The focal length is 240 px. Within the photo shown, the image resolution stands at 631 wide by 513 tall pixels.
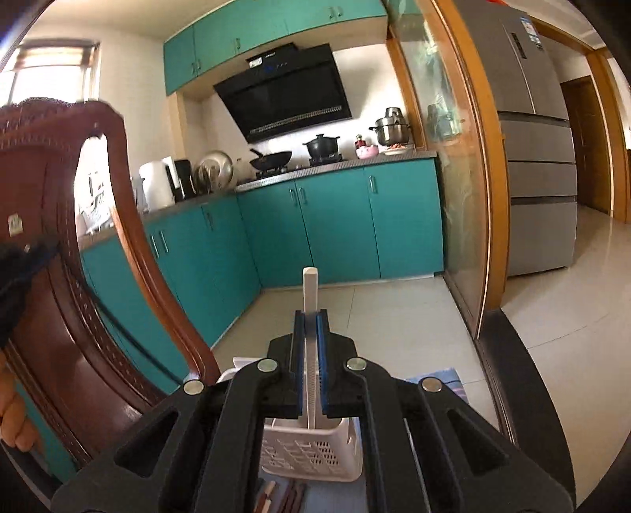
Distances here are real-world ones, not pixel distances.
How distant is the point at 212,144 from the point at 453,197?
1852 mm

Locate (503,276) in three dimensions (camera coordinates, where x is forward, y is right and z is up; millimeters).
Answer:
(850, 861, -96)

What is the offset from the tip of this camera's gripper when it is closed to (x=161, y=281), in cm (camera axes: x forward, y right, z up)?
(17.2, -21.9, 0.0)

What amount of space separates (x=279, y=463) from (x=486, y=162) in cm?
88.8

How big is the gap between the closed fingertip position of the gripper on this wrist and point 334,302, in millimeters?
1283

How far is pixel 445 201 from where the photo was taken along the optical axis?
117.3cm

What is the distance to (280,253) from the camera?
1545 mm

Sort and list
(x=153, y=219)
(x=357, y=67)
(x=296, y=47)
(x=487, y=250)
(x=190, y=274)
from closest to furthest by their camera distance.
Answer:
(x=487, y=250) < (x=153, y=219) < (x=190, y=274) < (x=296, y=47) < (x=357, y=67)

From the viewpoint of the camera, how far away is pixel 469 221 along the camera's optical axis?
844 millimetres

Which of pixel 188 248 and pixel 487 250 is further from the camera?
pixel 188 248

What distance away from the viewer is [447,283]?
1266mm

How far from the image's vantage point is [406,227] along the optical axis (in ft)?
4.286

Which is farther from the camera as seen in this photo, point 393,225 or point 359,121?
point 359,121

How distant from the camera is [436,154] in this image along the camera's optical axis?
1.104 metres

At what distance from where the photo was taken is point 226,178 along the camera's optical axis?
1.483 metres

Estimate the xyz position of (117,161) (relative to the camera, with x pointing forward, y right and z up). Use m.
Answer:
(0.252, -0.290, 0.139)

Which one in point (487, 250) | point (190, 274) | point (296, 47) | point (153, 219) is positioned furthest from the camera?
point (296, 47)

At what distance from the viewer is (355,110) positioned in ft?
4.980

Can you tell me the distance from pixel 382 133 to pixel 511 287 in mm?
1259

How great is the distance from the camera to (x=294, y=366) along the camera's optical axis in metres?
0.082

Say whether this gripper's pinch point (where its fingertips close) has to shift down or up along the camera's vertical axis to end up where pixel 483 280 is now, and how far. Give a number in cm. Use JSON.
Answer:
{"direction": "down", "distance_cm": 5.7}

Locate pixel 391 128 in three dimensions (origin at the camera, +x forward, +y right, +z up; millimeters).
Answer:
(1382, 515, 830)

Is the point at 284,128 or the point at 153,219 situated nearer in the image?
the point at 153,219

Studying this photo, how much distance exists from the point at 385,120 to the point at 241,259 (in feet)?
4.254

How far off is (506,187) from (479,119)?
0.355 metres

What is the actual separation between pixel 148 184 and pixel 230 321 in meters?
0.851

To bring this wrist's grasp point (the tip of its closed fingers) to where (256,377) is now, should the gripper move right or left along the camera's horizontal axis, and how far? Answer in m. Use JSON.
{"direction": "left", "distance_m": 0.019}
